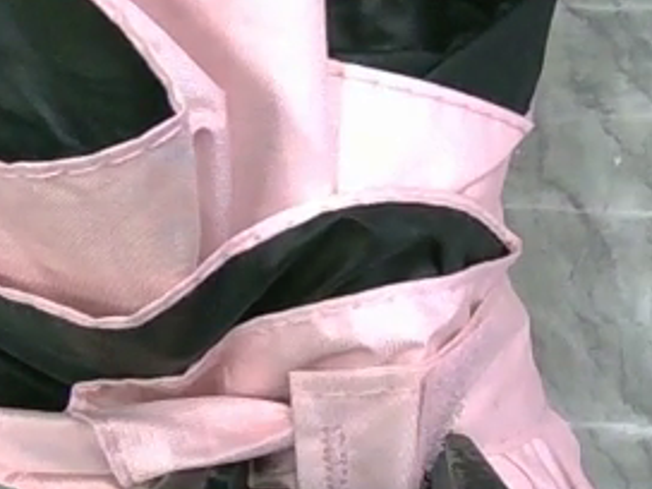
Let me know the depth of the spot at pixel x=593, y=202. (Unit: mm) 180
Which of the spot at pixel x=286, y=219 and the spot at pixel x=610, y=5 is at the front, depth-wise? spot at pixel x=286, y=219
How far does the umbrella located at x=147, y=113 lie from the point of view of this shot, in mm? 95
Which one is closer to the lens, the spot at pixel x=303, y=15 or the spot at pixel x=648, y=353, in this image? spot at pixel x=303, y=15
